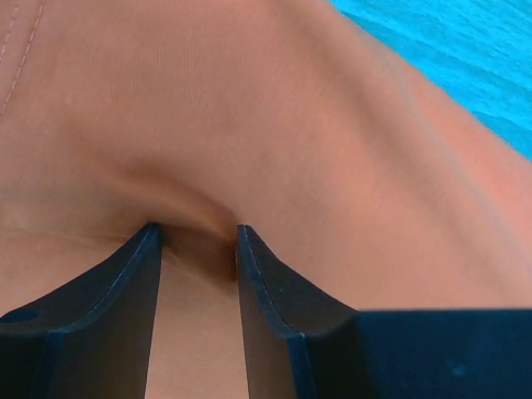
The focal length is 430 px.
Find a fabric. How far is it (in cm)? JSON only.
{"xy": [136, 70], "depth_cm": 13.9}
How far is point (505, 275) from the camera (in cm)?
17.5
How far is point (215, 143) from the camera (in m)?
0.145
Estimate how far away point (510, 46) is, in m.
0.154
